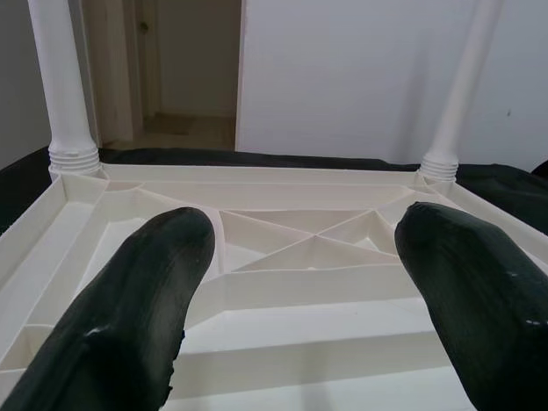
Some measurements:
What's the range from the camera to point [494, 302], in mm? 63 millimetres.
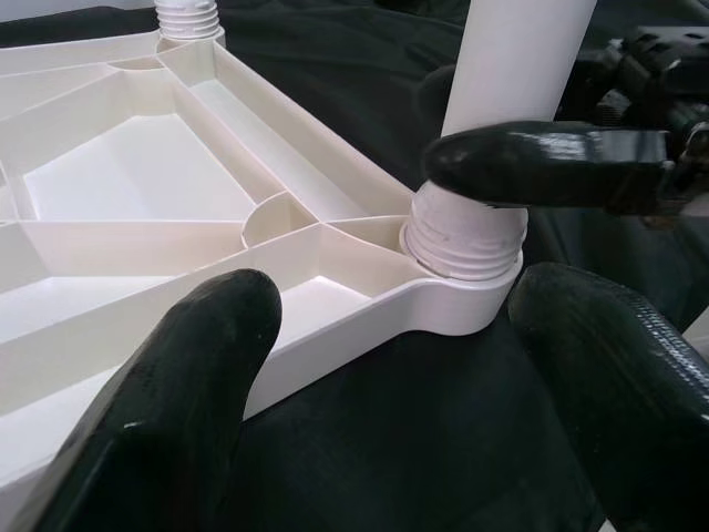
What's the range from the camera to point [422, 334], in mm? 213 millimetres.
